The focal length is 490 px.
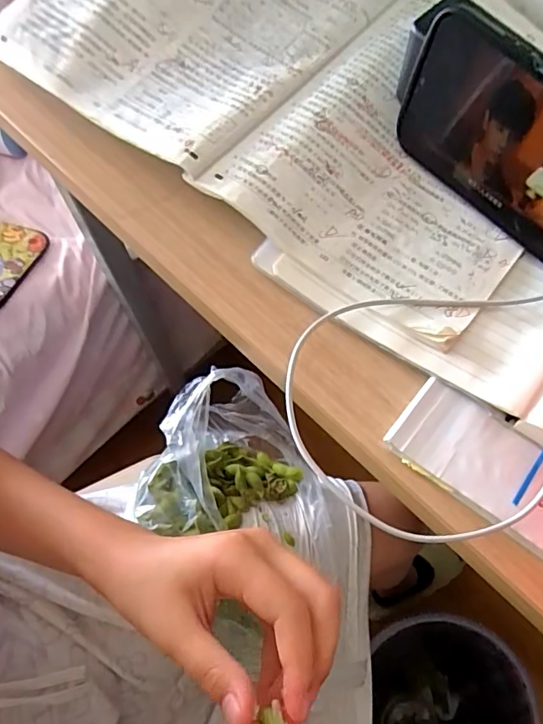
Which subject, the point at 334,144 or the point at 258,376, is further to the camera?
the point at 258,376

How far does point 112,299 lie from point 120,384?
0.510 feet

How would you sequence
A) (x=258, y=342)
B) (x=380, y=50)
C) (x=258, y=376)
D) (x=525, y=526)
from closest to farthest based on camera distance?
(x=525, y=526), (x=258, y=342), (x=380, y=50), (x=258, y=376)

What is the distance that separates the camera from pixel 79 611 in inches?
16.59

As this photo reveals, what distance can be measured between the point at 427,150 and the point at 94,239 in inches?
16.65

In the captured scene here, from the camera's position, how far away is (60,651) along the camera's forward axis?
39.1 centimetres

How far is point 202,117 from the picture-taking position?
37.9 cm

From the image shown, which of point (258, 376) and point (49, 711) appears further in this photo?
point (258, 376)

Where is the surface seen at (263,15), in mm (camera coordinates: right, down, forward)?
(1, -241, 420)

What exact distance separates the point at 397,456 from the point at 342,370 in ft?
0.215

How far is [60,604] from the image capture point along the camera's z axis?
0.420 meters

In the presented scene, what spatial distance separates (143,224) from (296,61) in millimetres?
163

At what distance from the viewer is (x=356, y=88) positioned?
39.0 cm

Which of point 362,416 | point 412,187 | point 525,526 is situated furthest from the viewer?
point 412,187

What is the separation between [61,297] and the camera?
682 millimetres

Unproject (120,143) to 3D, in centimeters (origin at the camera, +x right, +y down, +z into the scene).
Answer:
(-9.5, -13.7, 38.5)

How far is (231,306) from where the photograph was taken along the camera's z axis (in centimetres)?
33.8

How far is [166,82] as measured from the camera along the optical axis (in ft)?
1.311

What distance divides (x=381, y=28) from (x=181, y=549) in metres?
0.405

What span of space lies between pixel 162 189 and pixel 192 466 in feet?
0.693

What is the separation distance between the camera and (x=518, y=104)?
305mm

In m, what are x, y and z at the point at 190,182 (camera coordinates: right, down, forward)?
(-0.047, -0.108, 0.359)

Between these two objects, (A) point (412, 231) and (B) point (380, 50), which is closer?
(A) point (412, 231)
